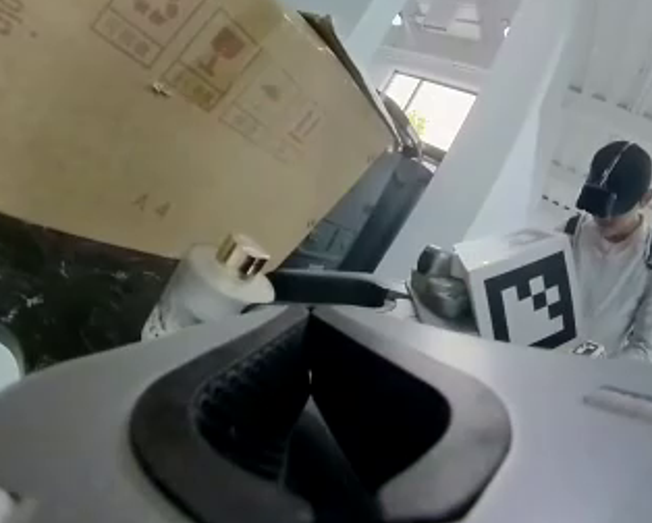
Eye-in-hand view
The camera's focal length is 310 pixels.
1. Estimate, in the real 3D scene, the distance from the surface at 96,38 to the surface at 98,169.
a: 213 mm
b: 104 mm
b
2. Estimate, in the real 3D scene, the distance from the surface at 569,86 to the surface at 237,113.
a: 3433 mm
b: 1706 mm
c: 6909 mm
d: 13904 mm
a
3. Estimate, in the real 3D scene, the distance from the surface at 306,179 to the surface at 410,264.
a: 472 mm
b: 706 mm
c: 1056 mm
c
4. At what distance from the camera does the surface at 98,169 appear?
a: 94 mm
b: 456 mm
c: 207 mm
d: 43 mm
c
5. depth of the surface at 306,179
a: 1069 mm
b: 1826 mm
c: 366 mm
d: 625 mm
c
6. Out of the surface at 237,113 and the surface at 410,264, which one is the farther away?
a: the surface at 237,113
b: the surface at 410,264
b
